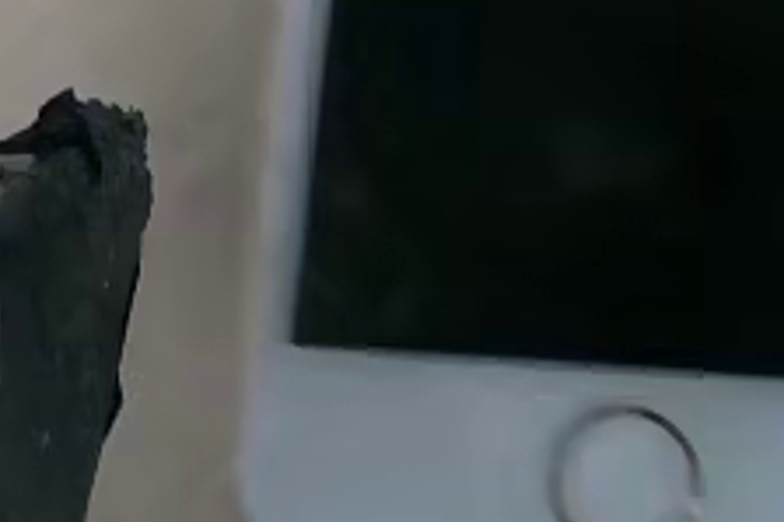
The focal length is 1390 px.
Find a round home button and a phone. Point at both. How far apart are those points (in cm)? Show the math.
Round home button: pixel (624, 474), depth ≈ 9.7 cm
Phone: pixel (645, 218), depth ≈ 10.2 cm
Offset in the image plane ≈ 1.8 cm
Depth offset = 10.2 − 9.7 = 0.5 cm
Total distance = √(offset in the image plane² + depth offset²) = √(1.8² + 0.5²) = 1.9 cm
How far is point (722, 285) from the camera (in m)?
0.10
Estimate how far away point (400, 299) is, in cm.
10.1
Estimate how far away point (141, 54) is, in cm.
12.5
